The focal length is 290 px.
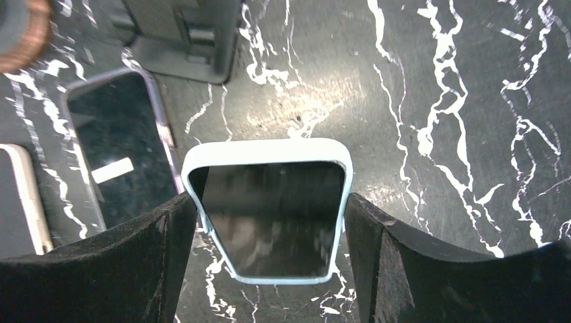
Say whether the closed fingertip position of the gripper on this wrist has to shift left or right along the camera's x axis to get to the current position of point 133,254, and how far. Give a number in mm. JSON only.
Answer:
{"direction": "left", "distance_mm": 36}

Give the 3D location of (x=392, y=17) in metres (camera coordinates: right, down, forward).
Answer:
(0.079, -0.109, 0.214)

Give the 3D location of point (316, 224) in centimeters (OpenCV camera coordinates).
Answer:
(1.5, 3.0, 14.4)

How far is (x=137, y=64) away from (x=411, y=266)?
241 millimetres

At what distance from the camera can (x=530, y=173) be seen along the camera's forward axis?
219mm

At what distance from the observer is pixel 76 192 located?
0.244 metres

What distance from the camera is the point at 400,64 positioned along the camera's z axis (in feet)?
0.713

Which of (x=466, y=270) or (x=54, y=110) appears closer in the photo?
(x=466, y=270)

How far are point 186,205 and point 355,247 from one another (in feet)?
0.249

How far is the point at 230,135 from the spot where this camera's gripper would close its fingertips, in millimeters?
98

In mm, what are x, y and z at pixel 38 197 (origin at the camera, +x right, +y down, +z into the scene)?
(-208, 28, 242)

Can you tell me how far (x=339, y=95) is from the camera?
0.223 meters

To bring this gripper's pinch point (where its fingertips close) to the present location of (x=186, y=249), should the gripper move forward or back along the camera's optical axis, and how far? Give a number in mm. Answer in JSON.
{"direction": "back", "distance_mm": 21}

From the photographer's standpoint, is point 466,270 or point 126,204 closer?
point 466,270

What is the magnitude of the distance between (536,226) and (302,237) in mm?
200

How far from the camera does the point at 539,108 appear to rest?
0.703ft

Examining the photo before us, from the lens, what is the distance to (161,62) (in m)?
0.224

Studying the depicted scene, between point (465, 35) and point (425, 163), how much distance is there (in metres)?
0.098

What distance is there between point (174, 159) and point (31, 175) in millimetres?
125

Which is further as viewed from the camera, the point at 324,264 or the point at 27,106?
the point at 27,106

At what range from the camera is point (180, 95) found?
23.0 centimetres

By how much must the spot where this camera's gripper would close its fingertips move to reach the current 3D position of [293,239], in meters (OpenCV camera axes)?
(0.012, 0.021, 0.000)

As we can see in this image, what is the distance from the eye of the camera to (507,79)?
21.4 centimetres

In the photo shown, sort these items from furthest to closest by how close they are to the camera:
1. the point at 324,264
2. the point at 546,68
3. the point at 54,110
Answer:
the point at 54,110 → the point at 546,68 → the point at 324,264

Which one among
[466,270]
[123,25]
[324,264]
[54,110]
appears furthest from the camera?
[54,110]

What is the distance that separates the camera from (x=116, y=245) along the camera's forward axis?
7.8 cm

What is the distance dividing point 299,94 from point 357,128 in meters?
0.052
